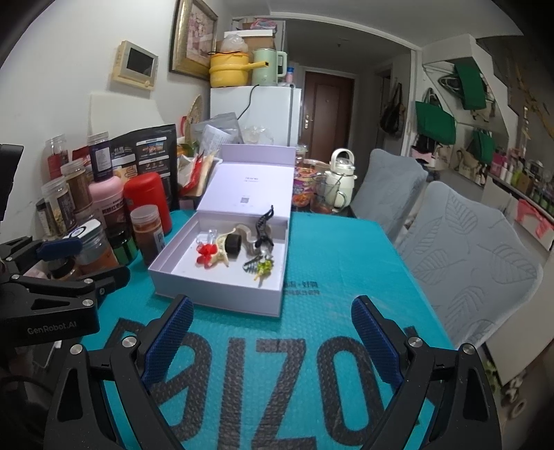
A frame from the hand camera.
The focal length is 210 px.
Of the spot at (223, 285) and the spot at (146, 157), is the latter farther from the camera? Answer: yes
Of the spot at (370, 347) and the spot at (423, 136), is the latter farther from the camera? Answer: yes
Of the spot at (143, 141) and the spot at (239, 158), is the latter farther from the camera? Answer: yes
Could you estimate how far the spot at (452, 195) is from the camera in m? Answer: approximately 0.431 m
